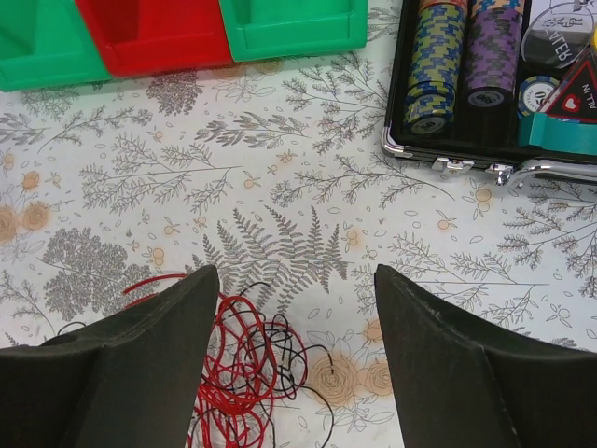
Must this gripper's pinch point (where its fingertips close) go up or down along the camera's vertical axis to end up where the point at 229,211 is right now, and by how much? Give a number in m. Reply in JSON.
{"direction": "up", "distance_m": 0.035}

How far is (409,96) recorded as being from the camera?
0.29 meters

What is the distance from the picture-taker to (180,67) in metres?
0.34

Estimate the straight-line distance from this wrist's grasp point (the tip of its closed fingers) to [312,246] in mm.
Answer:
177

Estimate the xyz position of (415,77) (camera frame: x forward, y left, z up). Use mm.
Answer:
(292, -94, 121)

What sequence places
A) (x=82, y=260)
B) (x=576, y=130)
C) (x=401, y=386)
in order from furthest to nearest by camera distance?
(x=82, y=260) > (x=576, y=130) > (x=401, y=386)

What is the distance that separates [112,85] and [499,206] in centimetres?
39.2

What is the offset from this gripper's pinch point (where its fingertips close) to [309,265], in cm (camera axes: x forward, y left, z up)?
(17.5, -1.1, -1.4)

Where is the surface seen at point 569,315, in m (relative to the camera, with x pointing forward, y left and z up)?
(0.290, -0.217, -0.070)

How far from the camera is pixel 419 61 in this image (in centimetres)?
29.2

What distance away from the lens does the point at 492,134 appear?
292mm

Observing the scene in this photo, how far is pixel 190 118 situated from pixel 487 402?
0.36m

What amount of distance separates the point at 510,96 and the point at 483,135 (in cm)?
3.5

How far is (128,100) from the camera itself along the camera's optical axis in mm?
372

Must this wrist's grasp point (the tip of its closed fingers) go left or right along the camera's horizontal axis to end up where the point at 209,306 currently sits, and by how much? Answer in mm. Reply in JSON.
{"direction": "left", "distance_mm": 32}

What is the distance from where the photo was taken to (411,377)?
10.3cm

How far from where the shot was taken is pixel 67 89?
0.38m

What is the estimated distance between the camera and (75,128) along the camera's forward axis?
0.38 metres

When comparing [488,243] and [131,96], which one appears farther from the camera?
[131,96]

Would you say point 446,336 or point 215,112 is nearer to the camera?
point 446,336

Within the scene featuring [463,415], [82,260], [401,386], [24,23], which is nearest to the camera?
[463,415]

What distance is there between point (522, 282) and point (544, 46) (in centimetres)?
19.5

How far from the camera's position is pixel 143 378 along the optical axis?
80 millimetres

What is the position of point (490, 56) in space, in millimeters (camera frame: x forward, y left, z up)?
(283, -149, 134)

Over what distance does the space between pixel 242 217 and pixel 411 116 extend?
169 millimetres

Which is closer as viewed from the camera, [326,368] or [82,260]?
[326,368]
